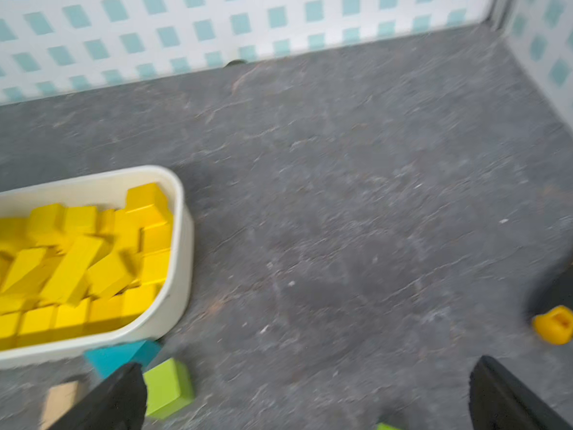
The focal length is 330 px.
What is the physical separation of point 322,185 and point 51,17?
0.496m

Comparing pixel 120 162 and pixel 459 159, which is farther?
pixel 120 162

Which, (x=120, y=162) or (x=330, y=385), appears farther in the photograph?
(x=120, y=162)

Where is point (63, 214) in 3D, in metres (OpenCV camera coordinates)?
(-0.245, -0.002, 0.375)

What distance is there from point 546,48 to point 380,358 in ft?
1.504

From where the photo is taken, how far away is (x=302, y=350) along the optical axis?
298mm

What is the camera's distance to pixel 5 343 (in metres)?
0.311

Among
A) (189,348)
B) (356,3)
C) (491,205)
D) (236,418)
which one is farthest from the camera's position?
(356,3)

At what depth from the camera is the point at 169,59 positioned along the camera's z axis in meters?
0.578

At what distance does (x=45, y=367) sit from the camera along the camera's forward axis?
32.7cm

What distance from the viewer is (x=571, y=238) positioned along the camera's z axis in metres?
0.313

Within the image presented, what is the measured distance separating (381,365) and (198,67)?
0.539 meters

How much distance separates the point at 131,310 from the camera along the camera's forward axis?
30.7cm

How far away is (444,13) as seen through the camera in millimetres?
539

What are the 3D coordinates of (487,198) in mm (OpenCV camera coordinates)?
(223, -17, 350)

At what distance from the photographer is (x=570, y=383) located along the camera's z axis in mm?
255

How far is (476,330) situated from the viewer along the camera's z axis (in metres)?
0.284

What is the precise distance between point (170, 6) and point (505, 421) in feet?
1.987

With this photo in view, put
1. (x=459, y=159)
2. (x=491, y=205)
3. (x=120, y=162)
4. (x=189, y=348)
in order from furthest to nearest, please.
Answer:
(x=120, y=162)
(x=459, y=159)
(x=491, y=205)
(x=189, y=348)

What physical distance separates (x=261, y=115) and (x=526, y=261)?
1.185 ft

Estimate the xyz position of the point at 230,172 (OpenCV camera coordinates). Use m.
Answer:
(-0.071, -0.051, 0.422)

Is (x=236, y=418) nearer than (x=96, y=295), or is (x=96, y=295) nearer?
(x=236, y=418)

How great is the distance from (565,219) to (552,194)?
0.031 metres
